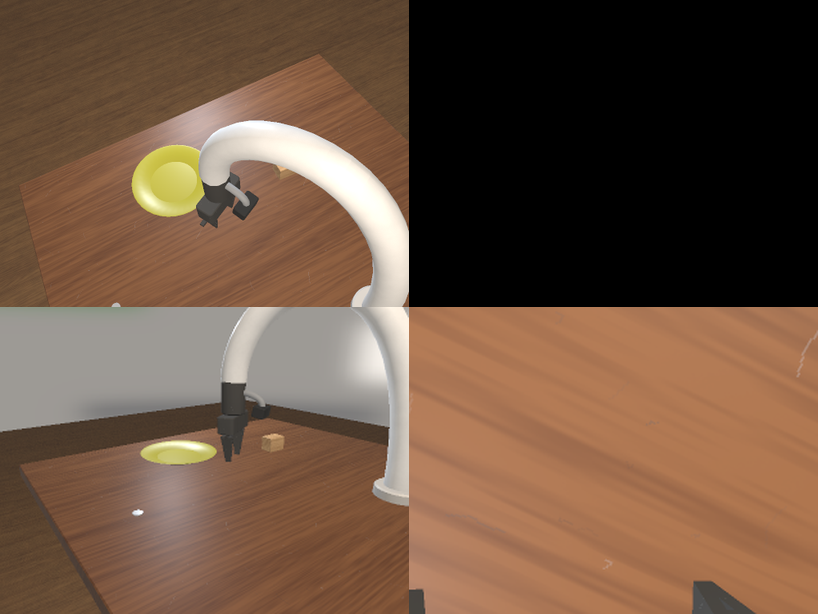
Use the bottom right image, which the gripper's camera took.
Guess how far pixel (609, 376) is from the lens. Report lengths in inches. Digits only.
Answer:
5.1
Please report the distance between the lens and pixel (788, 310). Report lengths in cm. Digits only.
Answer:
12.9
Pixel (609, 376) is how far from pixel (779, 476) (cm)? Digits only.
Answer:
4.8
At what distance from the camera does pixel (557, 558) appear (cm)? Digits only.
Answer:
14.0
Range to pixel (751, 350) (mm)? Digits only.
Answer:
131
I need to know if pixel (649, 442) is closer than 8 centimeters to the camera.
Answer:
no
